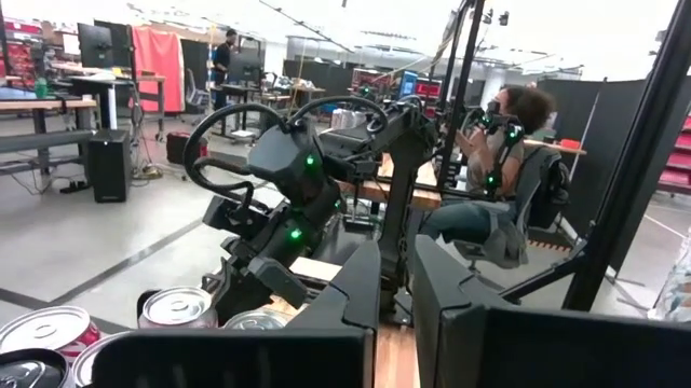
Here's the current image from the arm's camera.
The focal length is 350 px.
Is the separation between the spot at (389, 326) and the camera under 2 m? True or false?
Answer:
true
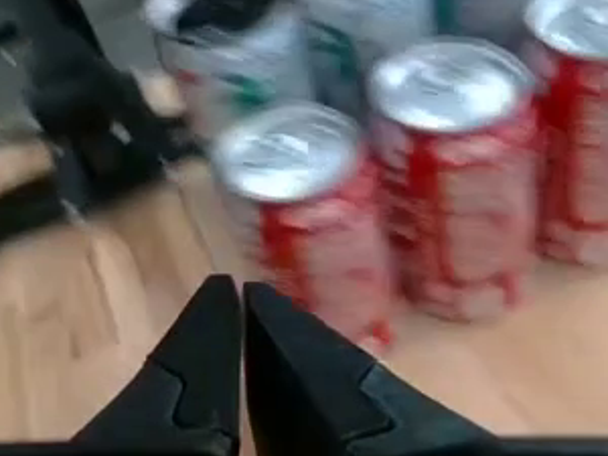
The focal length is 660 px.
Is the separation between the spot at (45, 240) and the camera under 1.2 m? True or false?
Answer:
true
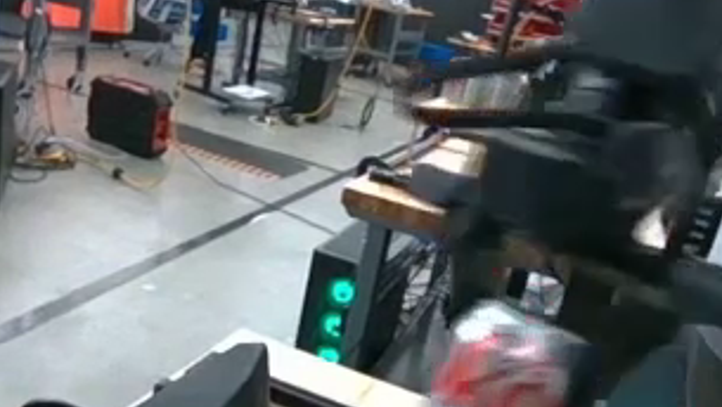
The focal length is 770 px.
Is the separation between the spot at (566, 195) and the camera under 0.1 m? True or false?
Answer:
false
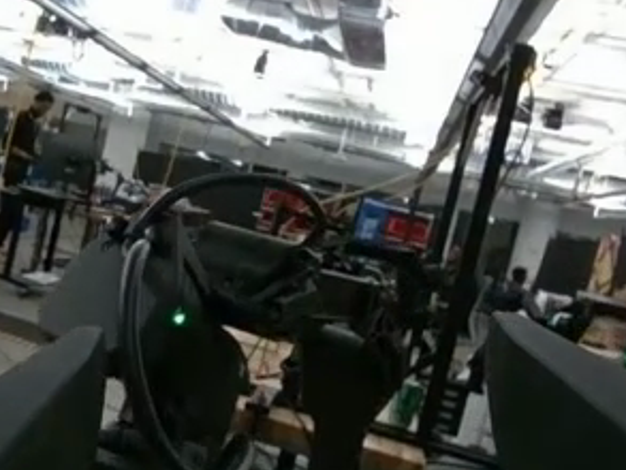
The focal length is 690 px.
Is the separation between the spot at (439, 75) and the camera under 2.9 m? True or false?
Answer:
false
